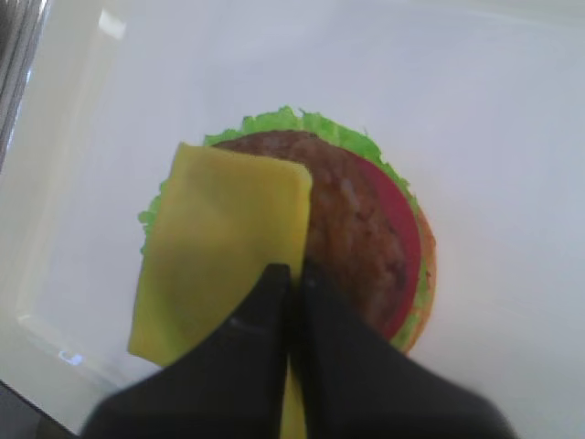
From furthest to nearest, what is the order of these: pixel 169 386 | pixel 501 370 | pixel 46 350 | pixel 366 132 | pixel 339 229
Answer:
pixel 46 350
pixel 366 132
pixel 501 370
pixel 339 229
pixel 169 386

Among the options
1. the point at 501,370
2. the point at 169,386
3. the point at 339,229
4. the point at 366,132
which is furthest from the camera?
the point at 366,132

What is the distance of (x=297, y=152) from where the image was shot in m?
0.147

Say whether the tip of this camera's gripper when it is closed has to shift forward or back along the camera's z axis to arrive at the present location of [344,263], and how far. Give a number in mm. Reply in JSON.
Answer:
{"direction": "forward", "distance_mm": 19}

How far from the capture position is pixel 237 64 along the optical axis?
0.708 ft

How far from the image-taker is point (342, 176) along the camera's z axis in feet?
0.463

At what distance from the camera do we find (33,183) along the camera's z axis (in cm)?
24.7

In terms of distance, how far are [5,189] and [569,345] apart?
266mm

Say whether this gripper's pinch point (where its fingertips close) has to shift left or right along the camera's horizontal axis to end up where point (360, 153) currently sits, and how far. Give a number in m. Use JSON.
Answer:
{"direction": "right", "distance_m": 0.024}

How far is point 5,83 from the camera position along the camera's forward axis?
0.278 metres

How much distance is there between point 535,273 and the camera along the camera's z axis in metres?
0.160

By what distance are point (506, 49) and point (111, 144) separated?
0.194 metres

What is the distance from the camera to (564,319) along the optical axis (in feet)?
0.510

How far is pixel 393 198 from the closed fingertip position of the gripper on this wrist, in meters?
0.055

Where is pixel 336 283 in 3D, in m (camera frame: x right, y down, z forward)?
(0.013, 0.024, 0.139)

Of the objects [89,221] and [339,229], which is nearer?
[339,229]

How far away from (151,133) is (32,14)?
0.124 metres

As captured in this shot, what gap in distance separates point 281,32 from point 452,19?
2.97 inches

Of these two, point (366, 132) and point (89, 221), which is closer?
point (366, 132)

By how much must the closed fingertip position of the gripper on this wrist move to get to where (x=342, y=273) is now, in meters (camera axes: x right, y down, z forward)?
(0.015, -0.012, 0.019)

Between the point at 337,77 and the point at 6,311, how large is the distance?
8.69 inches

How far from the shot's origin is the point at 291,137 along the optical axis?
0.494 ft

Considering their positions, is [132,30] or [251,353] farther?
[132,30]

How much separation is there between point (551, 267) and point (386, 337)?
0.066m

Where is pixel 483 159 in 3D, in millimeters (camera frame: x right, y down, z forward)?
(71, -17, 170)

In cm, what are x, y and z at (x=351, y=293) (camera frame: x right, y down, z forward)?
(1.7, 2.7, 13.7)

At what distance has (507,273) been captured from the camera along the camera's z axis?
0.163m
